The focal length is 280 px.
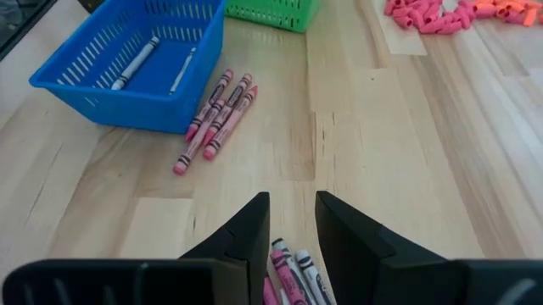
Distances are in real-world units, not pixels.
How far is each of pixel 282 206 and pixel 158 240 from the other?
0.089m

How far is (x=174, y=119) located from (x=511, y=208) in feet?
0.865

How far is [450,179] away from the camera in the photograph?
0.703 ft

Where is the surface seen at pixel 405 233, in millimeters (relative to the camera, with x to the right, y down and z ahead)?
(94, 55, 190)

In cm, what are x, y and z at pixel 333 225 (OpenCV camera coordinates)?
(1.9, 2.2, 8.3)

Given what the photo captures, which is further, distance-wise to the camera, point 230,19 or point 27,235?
point 230,19

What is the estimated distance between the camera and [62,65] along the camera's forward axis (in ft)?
0.713

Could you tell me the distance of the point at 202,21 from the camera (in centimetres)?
29.2

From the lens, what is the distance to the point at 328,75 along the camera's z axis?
28.3 cm

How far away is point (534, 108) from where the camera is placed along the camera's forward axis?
0.256 m

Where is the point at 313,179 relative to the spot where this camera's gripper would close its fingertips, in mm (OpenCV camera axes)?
(23, 1, 105)

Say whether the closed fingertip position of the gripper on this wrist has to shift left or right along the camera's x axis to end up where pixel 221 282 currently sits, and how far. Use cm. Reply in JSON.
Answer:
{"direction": "left", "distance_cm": 1.8}

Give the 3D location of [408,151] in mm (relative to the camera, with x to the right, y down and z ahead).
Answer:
(116, -2, 229)

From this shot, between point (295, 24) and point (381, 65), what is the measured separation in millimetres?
108

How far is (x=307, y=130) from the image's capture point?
24.2cm

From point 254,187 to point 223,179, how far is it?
0.99 inches

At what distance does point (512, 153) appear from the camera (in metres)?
0.227

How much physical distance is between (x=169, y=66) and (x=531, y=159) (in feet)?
1.124

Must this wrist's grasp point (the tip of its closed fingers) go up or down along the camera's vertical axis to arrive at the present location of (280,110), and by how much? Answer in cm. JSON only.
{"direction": "up", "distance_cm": 5.9}

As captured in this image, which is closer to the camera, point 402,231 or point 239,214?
point 239,214

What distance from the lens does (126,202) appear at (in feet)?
0.669

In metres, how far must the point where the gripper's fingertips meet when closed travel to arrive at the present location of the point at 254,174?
0.110

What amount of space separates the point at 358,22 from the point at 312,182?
0.237m

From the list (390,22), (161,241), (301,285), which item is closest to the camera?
(301,285)

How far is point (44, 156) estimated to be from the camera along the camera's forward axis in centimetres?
22.7

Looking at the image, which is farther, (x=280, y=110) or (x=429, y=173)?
(x=280, y=110)

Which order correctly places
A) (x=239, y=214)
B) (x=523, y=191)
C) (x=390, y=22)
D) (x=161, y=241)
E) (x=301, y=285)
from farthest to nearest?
(x=390, y=22) > (x=523, y=191) > (x=161, y=241) > (x=301, y=285) > (x=239, y=214)
